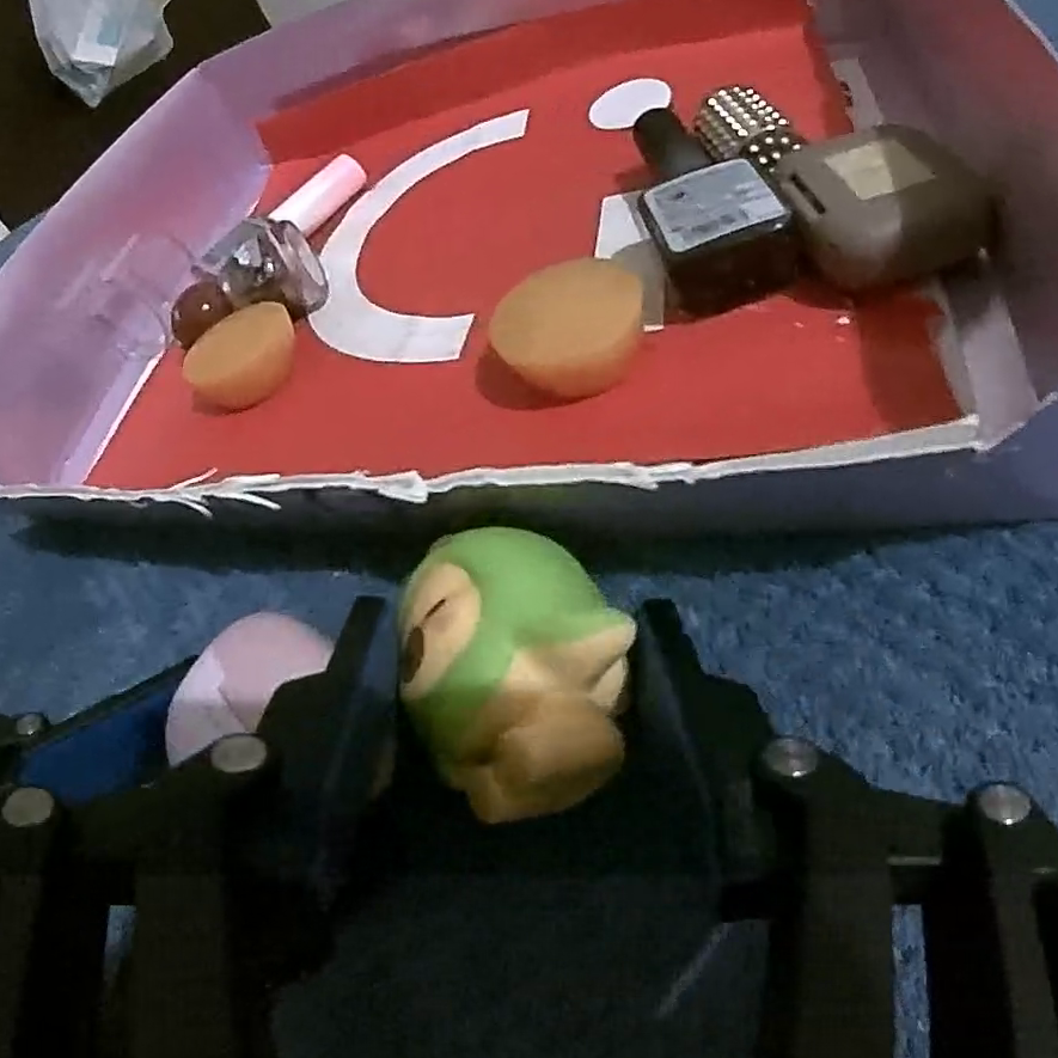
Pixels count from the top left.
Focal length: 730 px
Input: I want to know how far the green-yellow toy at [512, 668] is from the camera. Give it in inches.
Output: 3.9 in
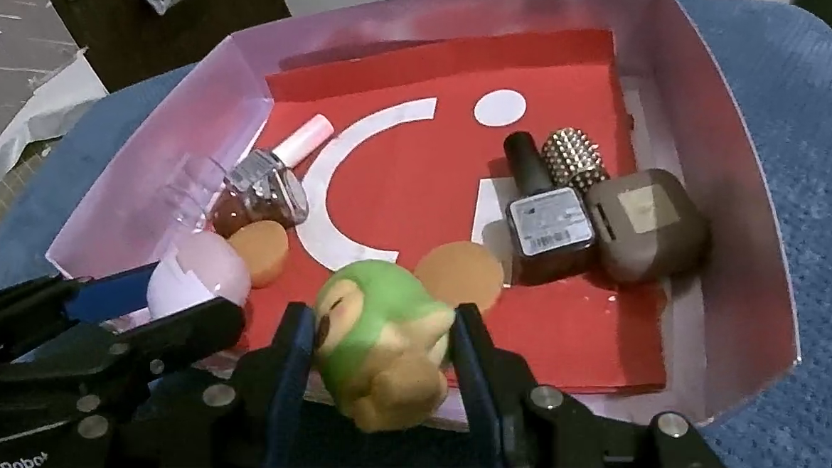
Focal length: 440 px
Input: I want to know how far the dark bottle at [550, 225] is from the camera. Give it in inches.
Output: 6.5 in
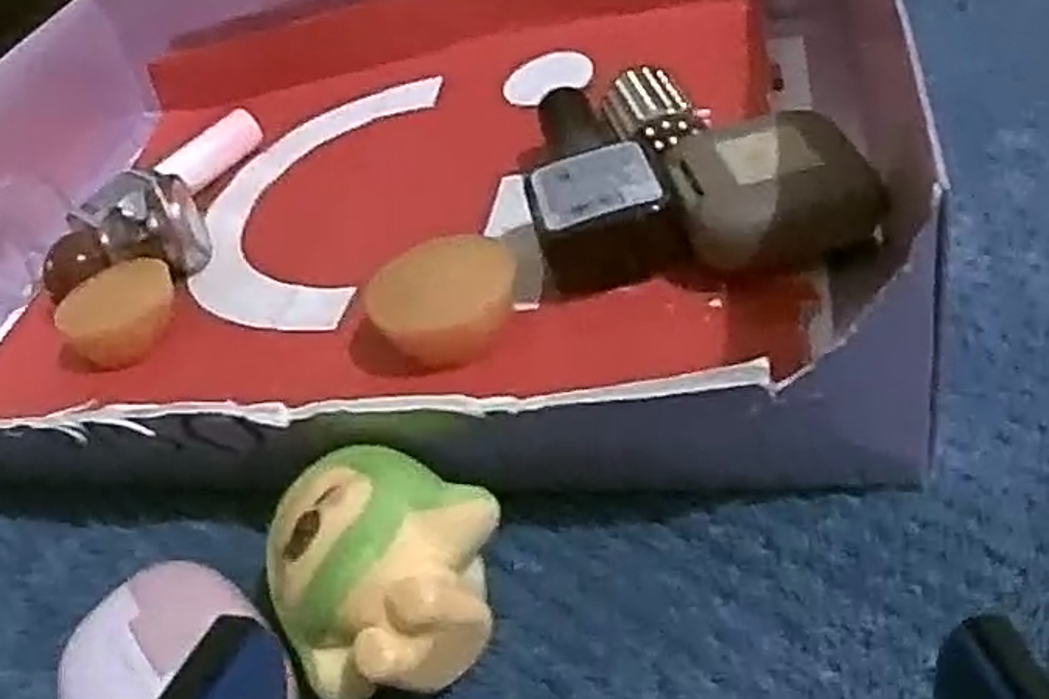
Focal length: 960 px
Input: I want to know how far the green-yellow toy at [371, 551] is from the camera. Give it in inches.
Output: 6.0 in
